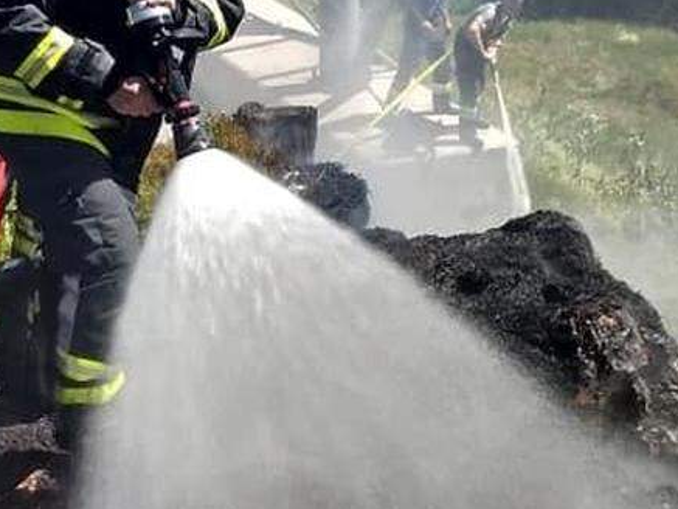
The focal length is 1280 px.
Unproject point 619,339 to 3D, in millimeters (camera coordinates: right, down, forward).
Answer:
(1074, 321, 4925)

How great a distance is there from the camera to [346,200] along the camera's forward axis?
684 centimetres

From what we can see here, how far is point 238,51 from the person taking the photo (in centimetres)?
1470

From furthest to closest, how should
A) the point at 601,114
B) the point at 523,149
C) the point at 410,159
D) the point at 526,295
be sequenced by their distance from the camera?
1. the point at 601,114
2. the point at 523,149
3. the point at 410,159
4. the point at 526,295

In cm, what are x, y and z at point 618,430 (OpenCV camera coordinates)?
(102, 64, 471)

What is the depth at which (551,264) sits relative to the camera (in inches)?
219

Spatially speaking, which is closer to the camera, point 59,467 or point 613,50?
point 59,467

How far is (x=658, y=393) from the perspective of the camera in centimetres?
503

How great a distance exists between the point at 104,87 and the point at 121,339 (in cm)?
81

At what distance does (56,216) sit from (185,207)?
436mm

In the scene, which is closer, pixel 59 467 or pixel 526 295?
pixel 59 467

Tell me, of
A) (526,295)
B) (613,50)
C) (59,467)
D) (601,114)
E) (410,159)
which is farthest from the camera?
(613,50)

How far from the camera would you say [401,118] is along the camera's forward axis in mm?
12431

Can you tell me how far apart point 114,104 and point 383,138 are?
816 centimetres

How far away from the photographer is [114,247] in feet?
12.9

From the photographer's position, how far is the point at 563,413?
4.70 meters

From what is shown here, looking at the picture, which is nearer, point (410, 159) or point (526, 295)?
point (526, 295)

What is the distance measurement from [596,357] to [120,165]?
6.28 feet

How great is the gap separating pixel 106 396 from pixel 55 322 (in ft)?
0.98

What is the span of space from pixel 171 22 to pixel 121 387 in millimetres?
1223

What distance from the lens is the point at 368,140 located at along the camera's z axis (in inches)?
464

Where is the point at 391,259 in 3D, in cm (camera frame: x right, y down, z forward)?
(23, 2, 553)

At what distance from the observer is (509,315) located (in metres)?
5.09
